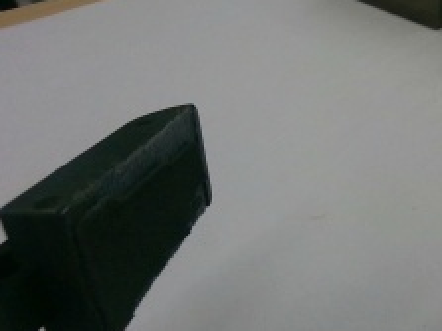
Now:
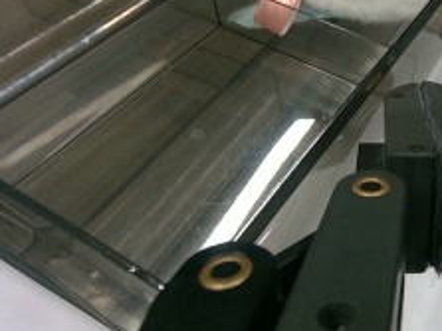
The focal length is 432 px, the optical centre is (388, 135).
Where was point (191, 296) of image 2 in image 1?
on the gripper
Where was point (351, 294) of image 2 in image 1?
on the gripper
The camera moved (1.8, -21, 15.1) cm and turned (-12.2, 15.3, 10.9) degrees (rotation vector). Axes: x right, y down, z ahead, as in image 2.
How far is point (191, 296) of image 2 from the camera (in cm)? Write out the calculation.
In image 1: it moves with the camera, so can't triangulate
Estimated depth ≈ 5.2 cm
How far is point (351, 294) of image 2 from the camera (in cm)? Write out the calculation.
In image 1: it moves with the camera, so can't triangulate
Estimated depth ≈ 5.0 cm
